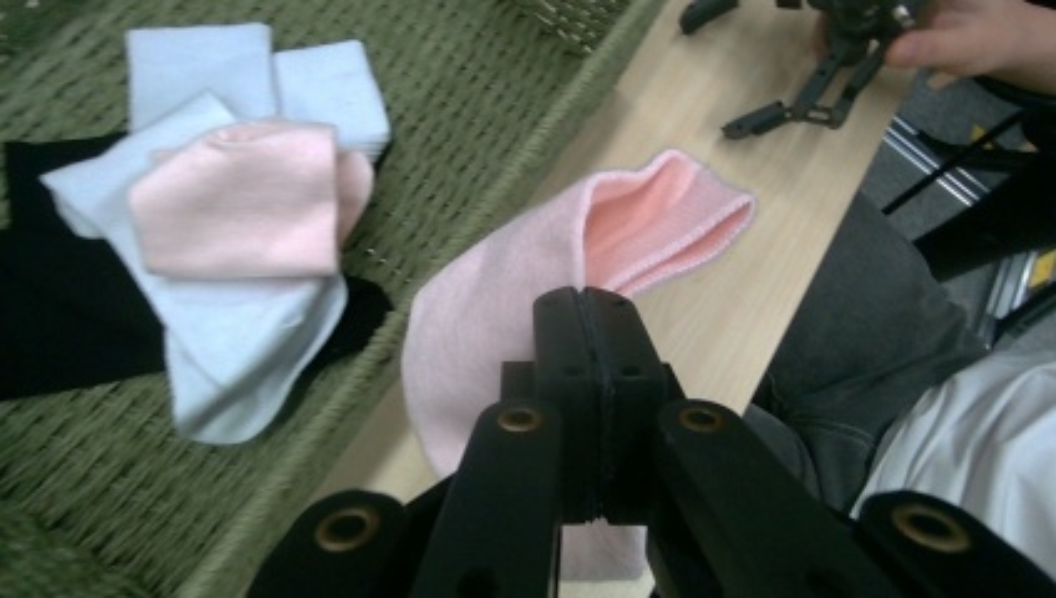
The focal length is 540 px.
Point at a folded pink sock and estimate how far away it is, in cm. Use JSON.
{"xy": [235, 198], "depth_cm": 22.7}
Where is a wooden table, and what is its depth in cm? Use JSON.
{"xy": [748, 300], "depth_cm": 35.0}
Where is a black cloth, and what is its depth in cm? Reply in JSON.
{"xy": [63, 310], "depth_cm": 24.2}
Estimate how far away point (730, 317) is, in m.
0.345
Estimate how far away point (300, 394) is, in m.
0.270
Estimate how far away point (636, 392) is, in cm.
7.9
